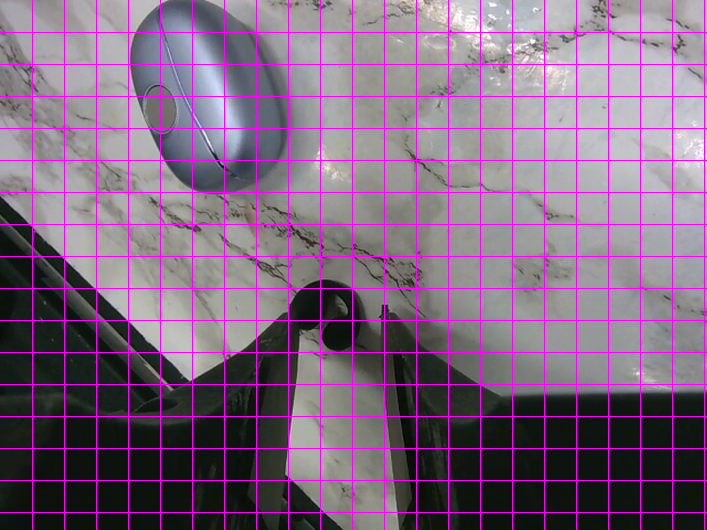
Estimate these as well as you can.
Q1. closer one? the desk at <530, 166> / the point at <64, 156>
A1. the desk at <530, 166>

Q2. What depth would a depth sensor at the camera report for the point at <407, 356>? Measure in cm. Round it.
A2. 10 centimetres

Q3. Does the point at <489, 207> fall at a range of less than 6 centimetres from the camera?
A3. nope

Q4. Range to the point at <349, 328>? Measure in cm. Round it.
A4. 16 centimetres

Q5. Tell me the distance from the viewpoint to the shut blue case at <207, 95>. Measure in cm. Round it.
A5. 13 centimetres

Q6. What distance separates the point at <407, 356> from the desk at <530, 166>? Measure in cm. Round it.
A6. 7 centimetres

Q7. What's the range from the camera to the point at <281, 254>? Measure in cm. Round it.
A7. 17 centimetres

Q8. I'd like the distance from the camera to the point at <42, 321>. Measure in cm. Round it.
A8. 25 centimetres

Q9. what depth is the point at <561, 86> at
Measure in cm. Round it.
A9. 12 centimetres

